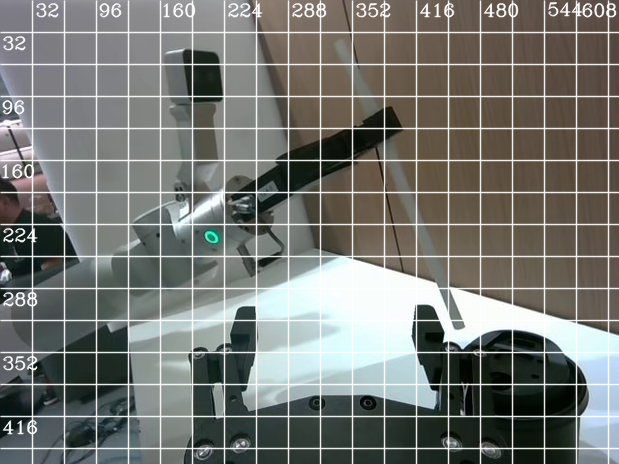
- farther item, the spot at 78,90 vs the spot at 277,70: The spot at 277,70.
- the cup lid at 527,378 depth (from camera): 25.2 cm.
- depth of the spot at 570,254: 44.0 cm.
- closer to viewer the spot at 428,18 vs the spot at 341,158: The spot at 341,158.
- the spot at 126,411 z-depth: 164.7 cm.
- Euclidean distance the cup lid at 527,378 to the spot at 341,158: 19.3 cm.
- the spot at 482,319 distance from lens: 51.9 cm.
